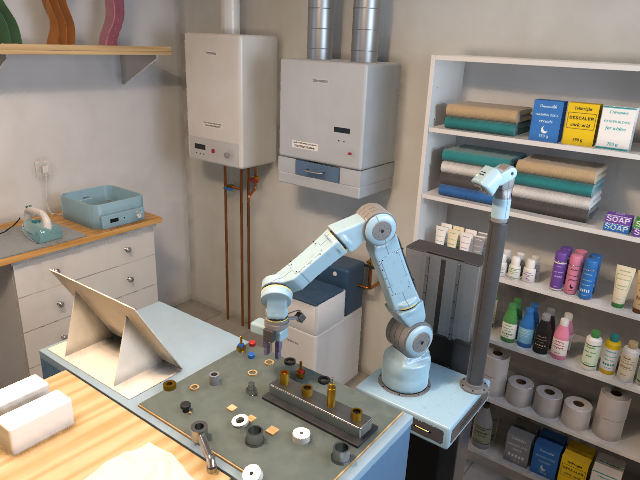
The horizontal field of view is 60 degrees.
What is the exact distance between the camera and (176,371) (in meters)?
1.688

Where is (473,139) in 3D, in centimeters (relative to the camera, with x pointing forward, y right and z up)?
(253.2, 69.4, 45.5)

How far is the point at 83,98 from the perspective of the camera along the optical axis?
3.109 meters

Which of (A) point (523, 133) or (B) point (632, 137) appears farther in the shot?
(A) point (523, 133)

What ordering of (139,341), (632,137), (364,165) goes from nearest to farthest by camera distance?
(139,341) < (632,137) < (364,165)

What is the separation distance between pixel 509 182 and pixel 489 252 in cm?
20.9

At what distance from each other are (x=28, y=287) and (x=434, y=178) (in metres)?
1.945

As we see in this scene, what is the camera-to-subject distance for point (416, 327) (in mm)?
1678

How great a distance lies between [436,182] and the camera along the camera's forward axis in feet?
8.266

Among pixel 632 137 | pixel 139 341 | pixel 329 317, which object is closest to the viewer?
pixel 139 341

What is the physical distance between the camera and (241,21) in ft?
10.491

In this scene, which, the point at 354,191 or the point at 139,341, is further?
the point at 354,191

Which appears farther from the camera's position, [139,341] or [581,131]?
[581,131]

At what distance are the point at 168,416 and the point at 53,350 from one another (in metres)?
0.546

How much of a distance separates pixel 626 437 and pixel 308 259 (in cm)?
166.0

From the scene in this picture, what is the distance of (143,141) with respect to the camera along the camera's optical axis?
3.488m

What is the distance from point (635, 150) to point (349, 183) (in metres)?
1.179

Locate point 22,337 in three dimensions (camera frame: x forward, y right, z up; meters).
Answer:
(2.679, -1.424, -0.467)

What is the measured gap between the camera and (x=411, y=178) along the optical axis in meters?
2.793

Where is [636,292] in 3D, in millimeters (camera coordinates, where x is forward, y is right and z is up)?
(2034, 1150, -191)

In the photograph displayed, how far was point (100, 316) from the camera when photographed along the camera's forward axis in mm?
1805

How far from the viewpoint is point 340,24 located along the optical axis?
110.92 inches

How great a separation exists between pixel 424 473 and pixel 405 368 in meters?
0.609
